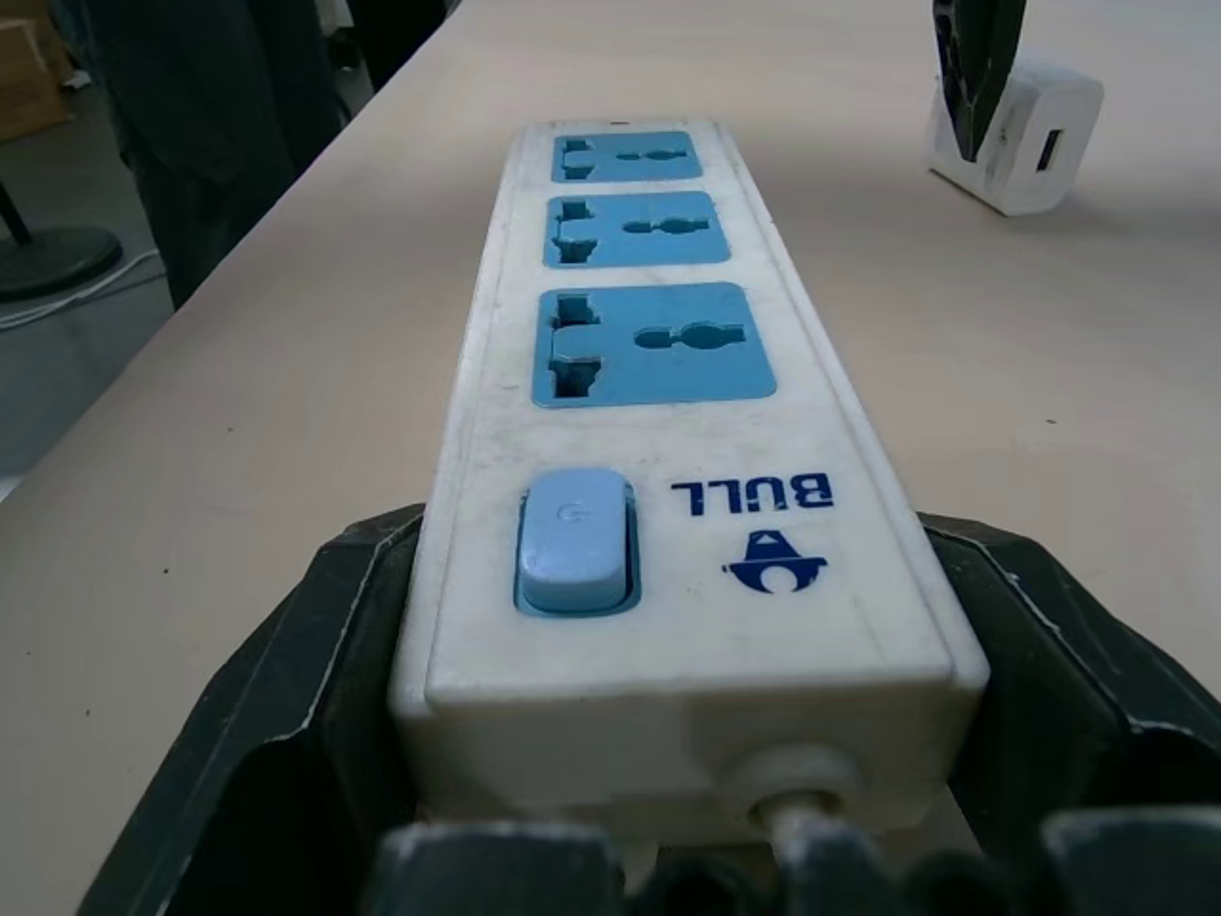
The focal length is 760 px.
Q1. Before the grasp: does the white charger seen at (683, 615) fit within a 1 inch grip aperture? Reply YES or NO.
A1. NO

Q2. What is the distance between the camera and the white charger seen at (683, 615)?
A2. 3 inches

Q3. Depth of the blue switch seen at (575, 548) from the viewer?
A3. 3 inches

